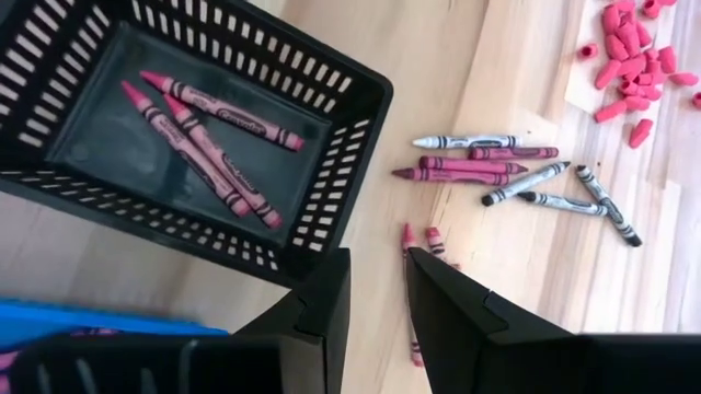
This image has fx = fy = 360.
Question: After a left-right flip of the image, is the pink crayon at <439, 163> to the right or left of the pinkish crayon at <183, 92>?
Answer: Left

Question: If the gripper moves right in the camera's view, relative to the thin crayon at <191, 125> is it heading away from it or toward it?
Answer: Away from it

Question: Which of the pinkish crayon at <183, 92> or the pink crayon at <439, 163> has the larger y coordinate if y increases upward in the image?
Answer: The pinkish crayon

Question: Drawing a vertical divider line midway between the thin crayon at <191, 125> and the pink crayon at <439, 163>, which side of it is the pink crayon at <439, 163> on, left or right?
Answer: Right

